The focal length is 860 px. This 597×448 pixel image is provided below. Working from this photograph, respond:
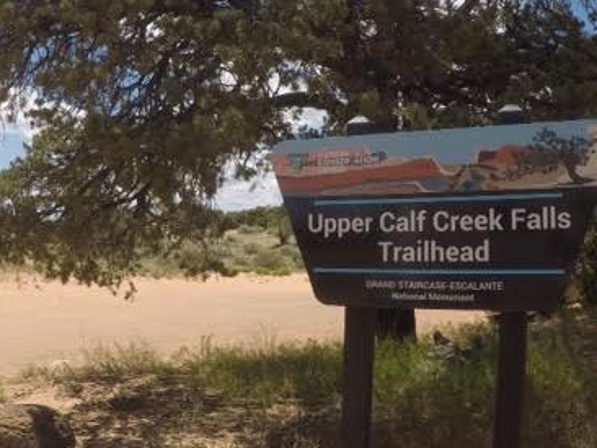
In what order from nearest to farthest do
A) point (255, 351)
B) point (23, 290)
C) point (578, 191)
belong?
point (578, 191)
point (255, 351)
point (23, 290)

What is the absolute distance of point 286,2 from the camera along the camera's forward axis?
25.4 ft

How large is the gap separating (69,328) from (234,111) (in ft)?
44.8

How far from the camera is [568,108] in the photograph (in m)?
8.59

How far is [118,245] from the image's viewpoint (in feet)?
32.8

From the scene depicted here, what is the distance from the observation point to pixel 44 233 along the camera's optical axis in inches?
351

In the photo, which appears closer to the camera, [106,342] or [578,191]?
[578,191]

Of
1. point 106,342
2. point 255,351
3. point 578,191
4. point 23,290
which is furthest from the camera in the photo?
point 23,290

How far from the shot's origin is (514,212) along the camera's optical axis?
4149mm

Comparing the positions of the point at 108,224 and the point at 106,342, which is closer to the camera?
the point at 108,224

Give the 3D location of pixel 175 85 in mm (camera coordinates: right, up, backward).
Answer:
(-1137, 1280, -7788)

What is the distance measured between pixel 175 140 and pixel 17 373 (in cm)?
708

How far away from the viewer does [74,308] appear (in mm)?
23936

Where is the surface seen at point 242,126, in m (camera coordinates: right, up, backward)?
(-0.50, 0.87, -7.54)

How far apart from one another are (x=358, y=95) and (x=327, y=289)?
3878 mm

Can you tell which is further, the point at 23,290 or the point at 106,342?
the point at 23,290

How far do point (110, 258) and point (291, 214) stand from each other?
5985 mm

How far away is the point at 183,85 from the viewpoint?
791 centimetres

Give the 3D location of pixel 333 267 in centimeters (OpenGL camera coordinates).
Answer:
(18, -23, -458)

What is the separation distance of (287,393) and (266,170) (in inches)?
101

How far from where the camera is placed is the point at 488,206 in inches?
165

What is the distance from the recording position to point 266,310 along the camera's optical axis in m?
24.0

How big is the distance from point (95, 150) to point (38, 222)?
1.24 m
